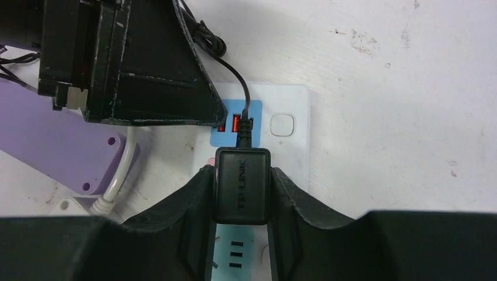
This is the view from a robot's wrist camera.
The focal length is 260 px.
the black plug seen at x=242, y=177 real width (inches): 1.0
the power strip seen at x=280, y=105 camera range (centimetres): 17.0
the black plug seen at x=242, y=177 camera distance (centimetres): 12.0
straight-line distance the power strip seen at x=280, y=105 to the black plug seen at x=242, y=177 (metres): 0.069
